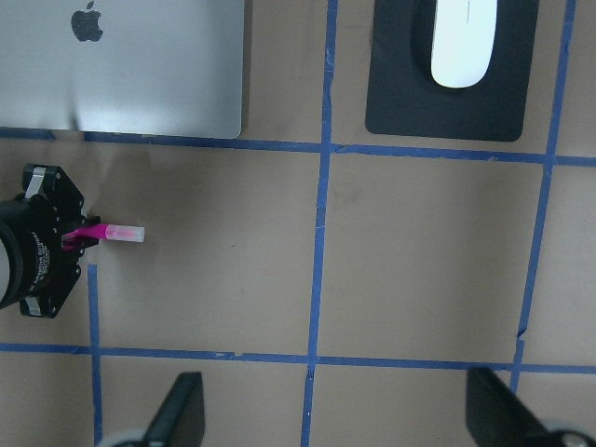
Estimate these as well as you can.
Operator: Tell me the along-axis distance from the gripper's tips to the mouse.
[A] 51 centimetres
[B] 94 centimetres
[C] 173 centimetres
[D] 28 centimetres
Robot: [D] 28 centimetres
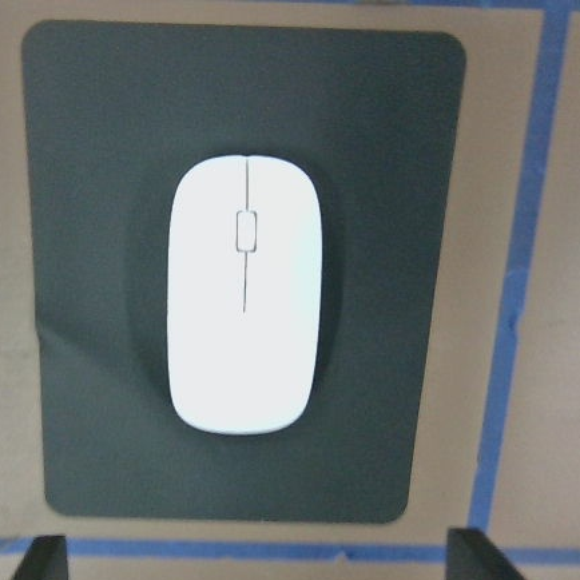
Operator: Tell me the along-axis distance from the gripper's tips to the mouse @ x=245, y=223.
[A] 8 centimetres
[B] 2 centimetres
[C] 4 centimetres
Robot: [A] 8 centimetres
